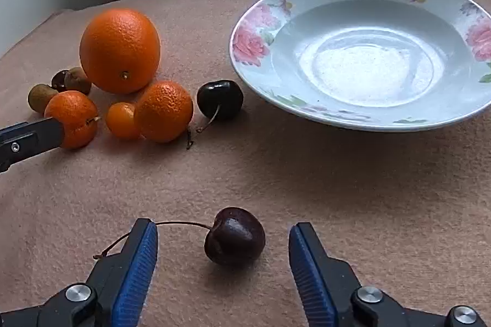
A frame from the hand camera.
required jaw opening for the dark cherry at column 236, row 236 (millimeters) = 22
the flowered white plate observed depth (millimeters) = 214
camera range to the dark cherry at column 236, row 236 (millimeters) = 127
